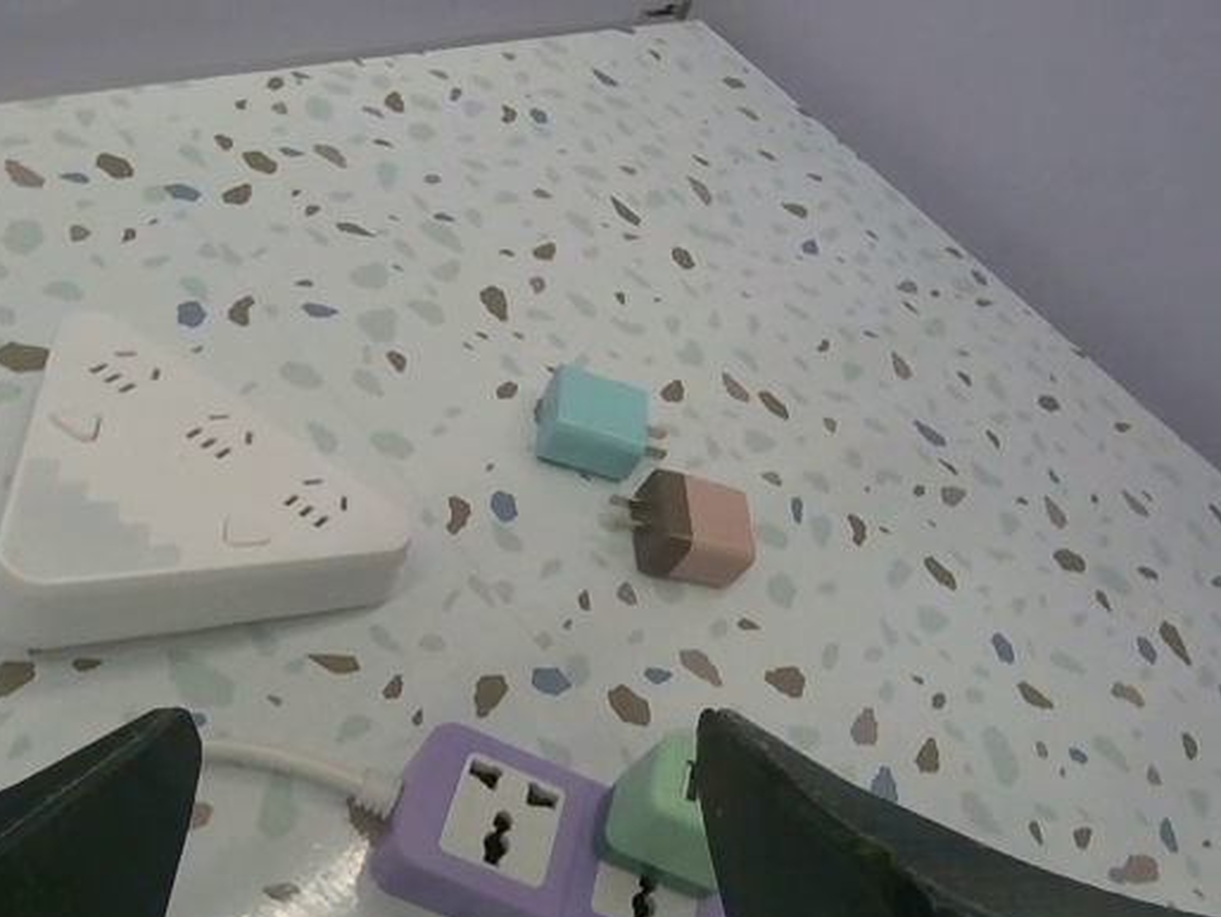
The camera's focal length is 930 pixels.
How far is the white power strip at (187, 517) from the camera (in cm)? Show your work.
Actual size ≈ 12.4 cm
Endpoints: (16, 467), (392, 578)
Size in pixels = √((392 - 16)² + (578 - 467)²) = 392 px
Depth = focal length · actual size / size in pixels = 930 · 12.4 / 392 = 29.4 cm
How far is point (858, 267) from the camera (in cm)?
59.6
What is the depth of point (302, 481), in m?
0.325
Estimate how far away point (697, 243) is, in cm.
55.0
